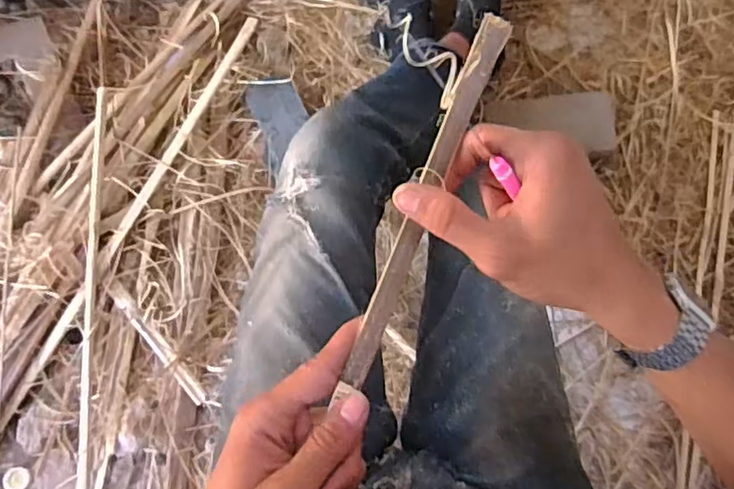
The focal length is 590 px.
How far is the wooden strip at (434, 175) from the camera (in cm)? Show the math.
Endpoints: (499, 15), (340, 396)
True span ~ 23.9 cm
Apparent span = sqrt((499 - 340)**2 + (396 - 15)**2) = 413 px
Depth = focal length * true span / apparent span = 590 * 23.9 / 413 = 34.1 cm
